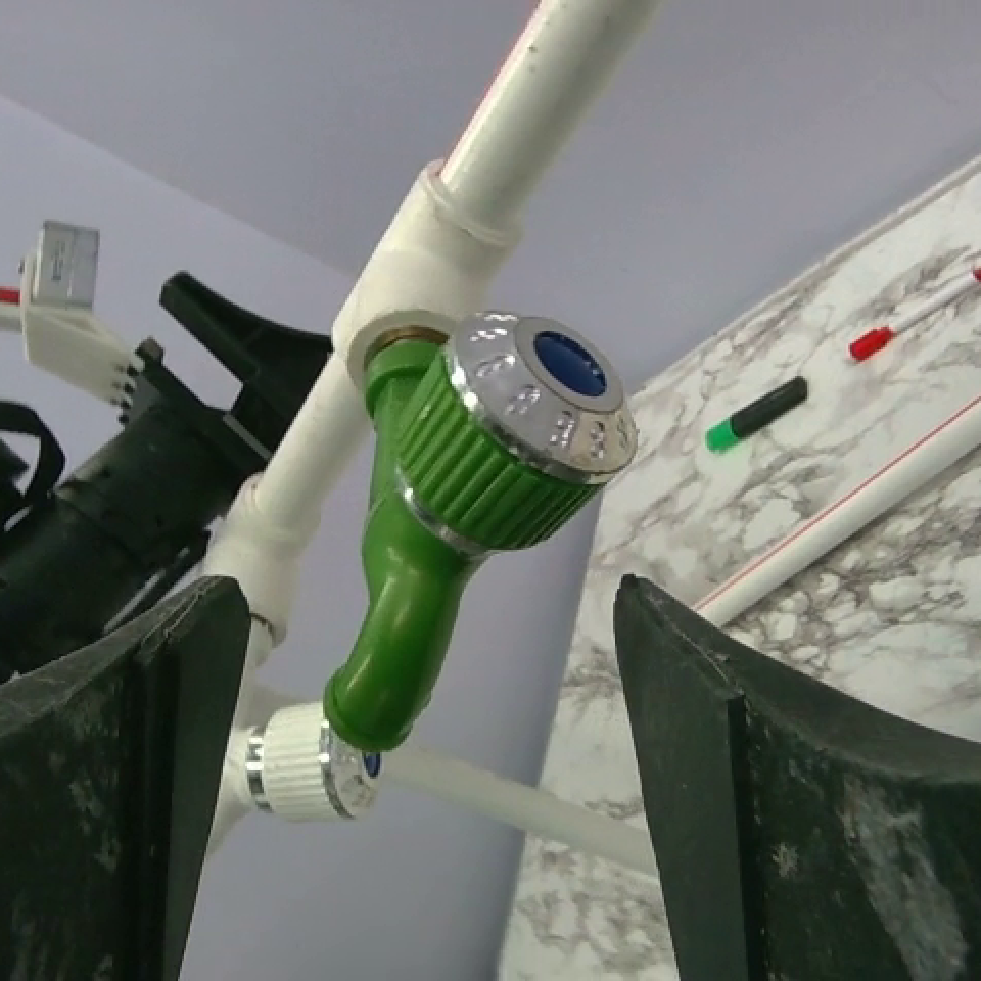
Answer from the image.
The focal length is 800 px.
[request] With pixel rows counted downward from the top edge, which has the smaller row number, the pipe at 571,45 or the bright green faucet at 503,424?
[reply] the pipe
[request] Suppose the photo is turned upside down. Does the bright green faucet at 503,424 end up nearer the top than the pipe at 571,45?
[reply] yes
